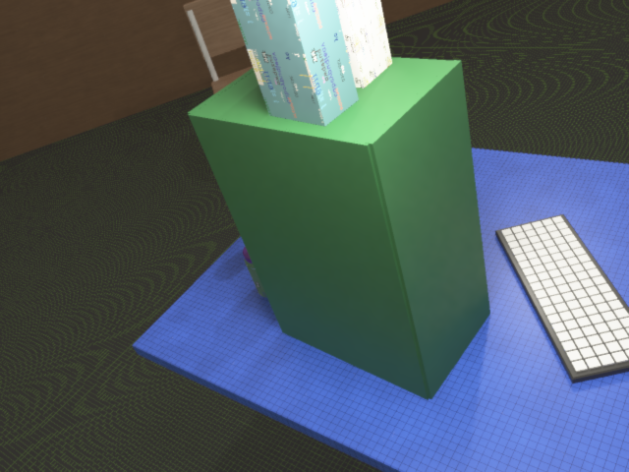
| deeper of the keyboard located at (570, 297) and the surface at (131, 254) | the surface at (131, 254) |
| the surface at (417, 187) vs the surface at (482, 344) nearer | the surface at (417, 187) |
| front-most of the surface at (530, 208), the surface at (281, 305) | the surface at (281, 305) |
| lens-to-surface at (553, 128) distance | 273.2 cm |
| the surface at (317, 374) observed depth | 99.0 cm |
